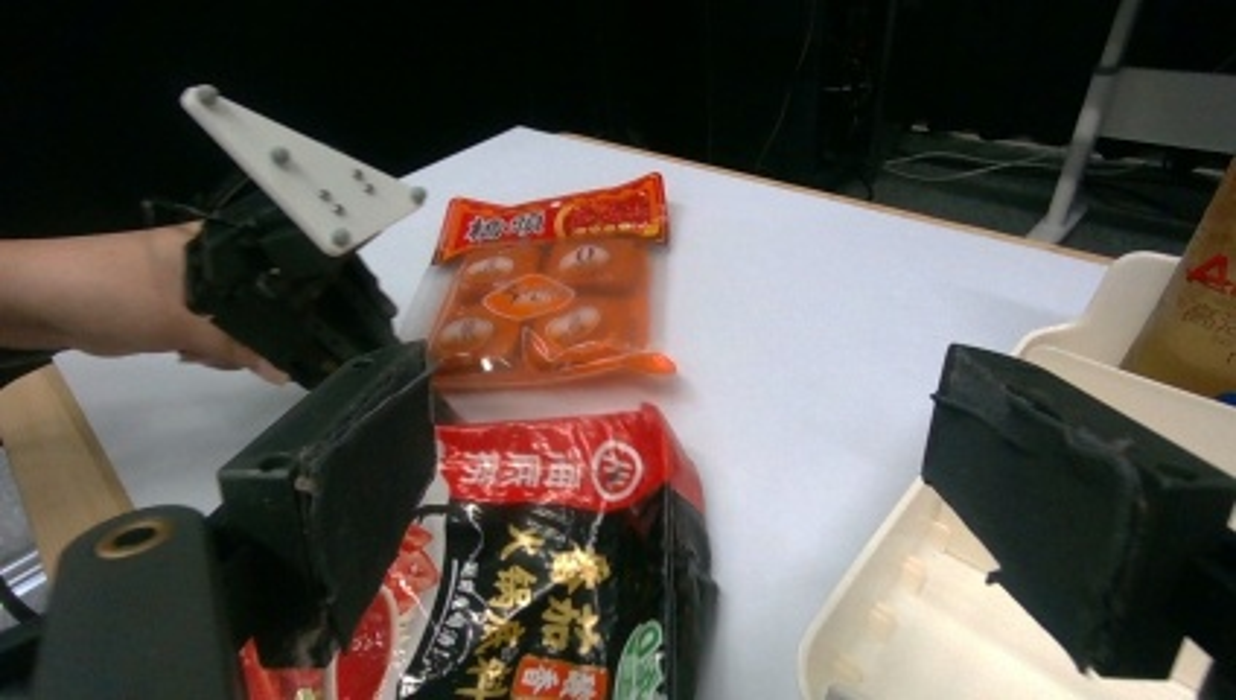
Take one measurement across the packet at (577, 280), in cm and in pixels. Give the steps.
True span ≈ 14.2 cm
Opposite edges: (447, 293), (651, 273)
Span in the image = √((651 − 447)² + (293 − 273)²) = 205 px
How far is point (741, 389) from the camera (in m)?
0.353
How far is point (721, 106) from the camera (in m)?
1.562
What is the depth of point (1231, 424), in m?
0.227
